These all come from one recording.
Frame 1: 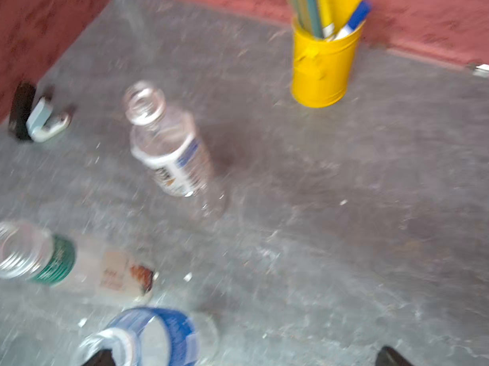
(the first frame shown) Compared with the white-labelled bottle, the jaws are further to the right in the image.
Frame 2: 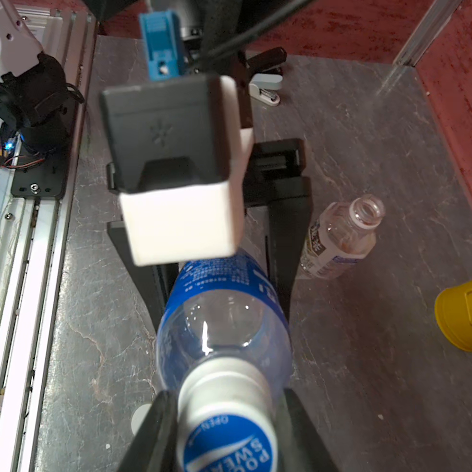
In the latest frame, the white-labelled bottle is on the right.
